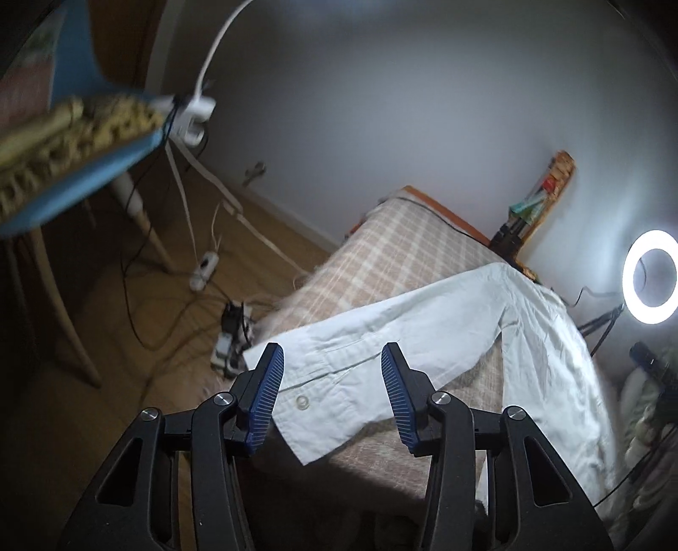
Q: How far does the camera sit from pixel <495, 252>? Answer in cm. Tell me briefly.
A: From the viewpoint of this photo, pixel <495, 252> is 57.5 centimeters away.
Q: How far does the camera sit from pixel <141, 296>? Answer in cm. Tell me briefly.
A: From the viewpoint of this photo, pixel <141, 296> is 51.4 centimeters away.
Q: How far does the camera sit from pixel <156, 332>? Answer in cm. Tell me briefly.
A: From the viewpoint of this photo, pixel <156, 332> is 48.4 centimeters away.
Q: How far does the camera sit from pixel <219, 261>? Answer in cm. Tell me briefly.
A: From the viewpoint of this photo, pixel <219, 261> is 67.9 centimeters away.
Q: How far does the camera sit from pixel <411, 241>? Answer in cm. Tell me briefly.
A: From the viewpoint of this photo, pixel <411, 241> is 41.9 centimeters away.
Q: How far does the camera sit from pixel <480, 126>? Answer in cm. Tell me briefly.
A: From the viewpoint of this photo, pixel <480, 126> is 48.2 centimeters away.
